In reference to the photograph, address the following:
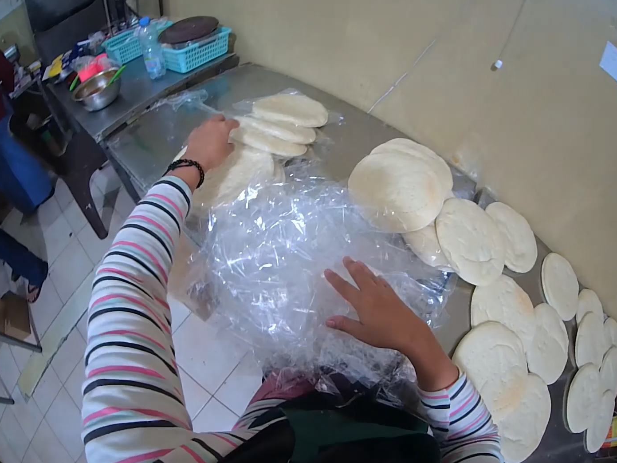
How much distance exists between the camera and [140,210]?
28.9 centimetres

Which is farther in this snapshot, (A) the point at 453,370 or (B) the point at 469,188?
(B) the point at 469,188

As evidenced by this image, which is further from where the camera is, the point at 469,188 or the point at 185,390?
the point at 185,390

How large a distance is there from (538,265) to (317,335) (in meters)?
0.642

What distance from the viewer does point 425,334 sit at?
0.968ft

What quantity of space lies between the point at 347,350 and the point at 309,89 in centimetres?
77.5

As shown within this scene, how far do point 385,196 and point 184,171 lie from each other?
0.372 m

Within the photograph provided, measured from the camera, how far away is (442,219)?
20.35 inches

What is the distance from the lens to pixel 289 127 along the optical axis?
1.857 feet

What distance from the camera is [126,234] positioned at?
252 millimetres

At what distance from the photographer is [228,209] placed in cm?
42.8

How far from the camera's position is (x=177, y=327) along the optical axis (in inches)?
39.53

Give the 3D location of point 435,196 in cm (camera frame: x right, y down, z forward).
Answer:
(25.8, -7.2, 51.2)

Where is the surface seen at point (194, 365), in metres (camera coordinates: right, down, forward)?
(-0.458, 0.531, 0.930)

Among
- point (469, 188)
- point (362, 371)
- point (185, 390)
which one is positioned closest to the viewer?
point (362, 371)

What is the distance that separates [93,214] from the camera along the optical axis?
0.957 meters

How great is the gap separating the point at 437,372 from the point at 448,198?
404 millimetres

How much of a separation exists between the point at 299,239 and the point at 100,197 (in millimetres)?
1446

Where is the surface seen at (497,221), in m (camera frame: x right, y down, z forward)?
(0.478, -0.029, 0.569)

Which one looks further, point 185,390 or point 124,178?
point 185,390

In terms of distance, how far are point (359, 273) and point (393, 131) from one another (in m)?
0.522

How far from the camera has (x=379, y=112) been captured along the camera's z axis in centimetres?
71.6

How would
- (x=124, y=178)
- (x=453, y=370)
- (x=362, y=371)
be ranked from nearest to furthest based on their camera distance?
(x=453, y=370) < (x=362, y=371) < (x=124, y=178)
